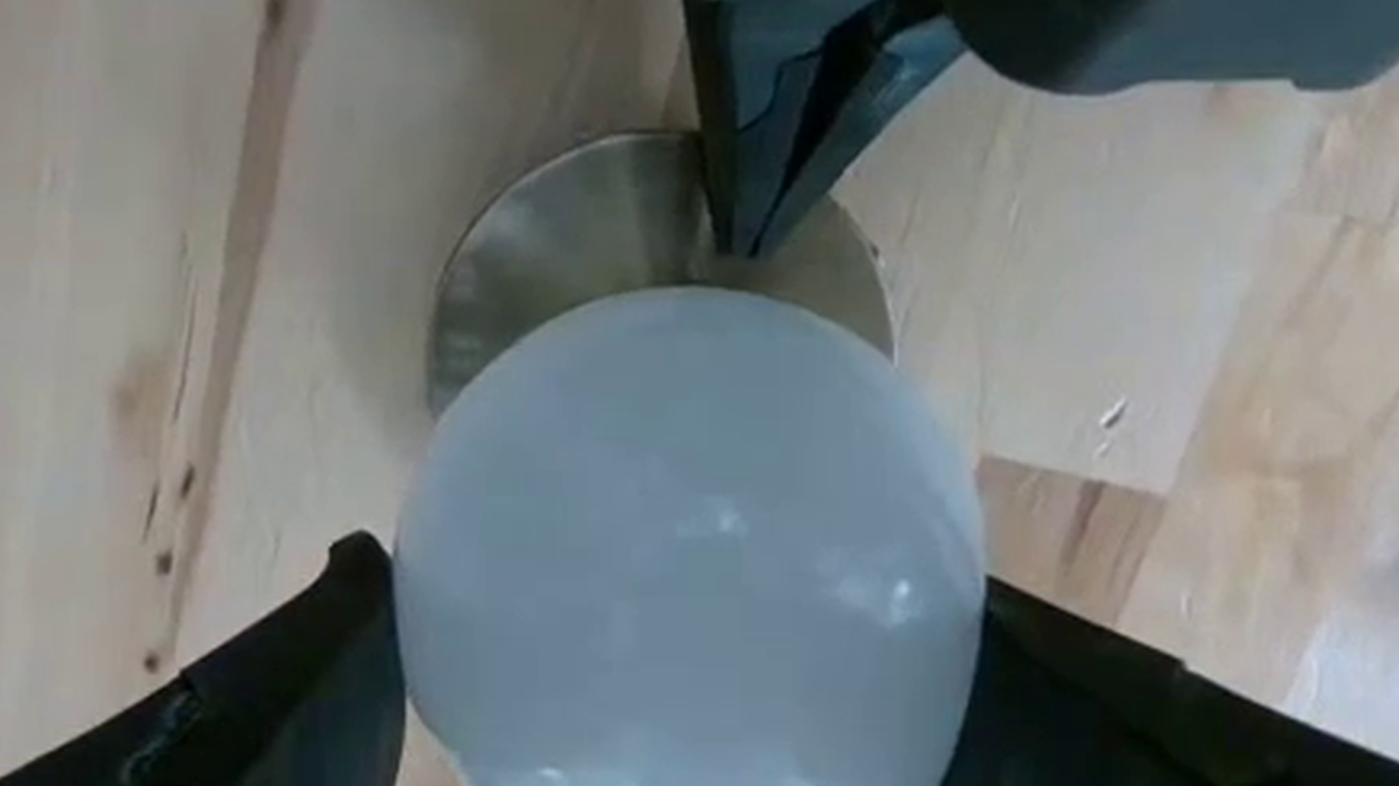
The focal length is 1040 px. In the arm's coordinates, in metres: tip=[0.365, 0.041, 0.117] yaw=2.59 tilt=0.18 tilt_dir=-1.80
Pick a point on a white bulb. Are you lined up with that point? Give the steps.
White bulb: pixel (688, 544)
Where the gripper would land: (650, 589)
Error right in the picture ≈ 0.002 m
Error up in the picture ≈ 0.012 m
Picture right, in the arm's axes = (cos(yaw), sin(yaw)) = (cos(2.59), sin(2.59)) = (-0.852, 0.524)
Picture up, in the arm's axes = (-sin(yaw), cos(yaw)) = (-0.524, -0.852)
Move = error right × picture right + error up × picture up = 0.002 × (-0.852, 0.524) + 0.012 × (-0.524, -0.852) = (-0.008, -0.009) m
New position = tip + move = (0.365, 0.041) + (-0.008, -0.009) = (0.357, 0.032) m
Length of the move = √((-0.008)² + (-0.009)²) = 0.012 m
Lined up (within 0.02 m)? 0.012 < 0.02, so yes
